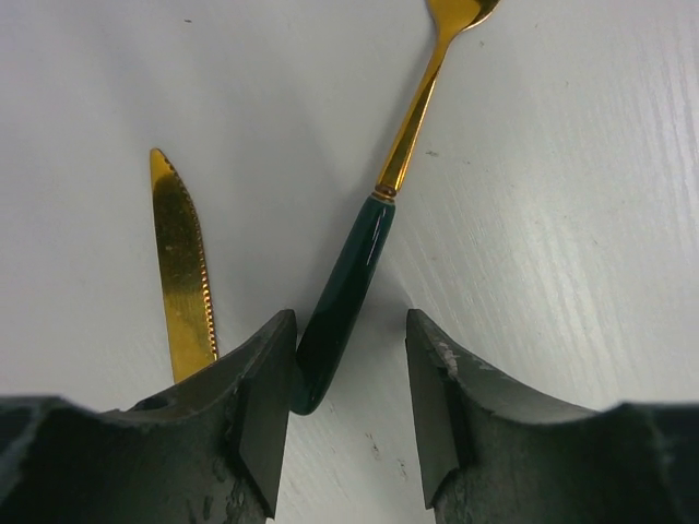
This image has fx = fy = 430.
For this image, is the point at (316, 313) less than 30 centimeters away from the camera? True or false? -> true
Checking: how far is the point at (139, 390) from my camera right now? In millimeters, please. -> 153 millimeters
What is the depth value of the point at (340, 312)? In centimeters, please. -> 13.6 centimeters
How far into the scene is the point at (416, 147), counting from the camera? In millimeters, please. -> 129 millimeters
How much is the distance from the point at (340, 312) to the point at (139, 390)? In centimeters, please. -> 8.1 centimeters
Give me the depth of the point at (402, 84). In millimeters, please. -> 124 millimeters
